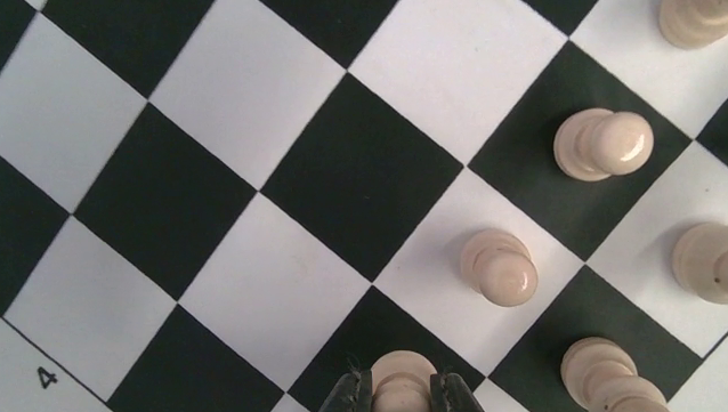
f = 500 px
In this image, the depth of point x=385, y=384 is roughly 3.6 inches.
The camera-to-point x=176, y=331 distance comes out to 5.2 inches.
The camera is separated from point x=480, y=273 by 3.8 inches.
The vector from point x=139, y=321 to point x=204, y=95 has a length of 2.5 inches.
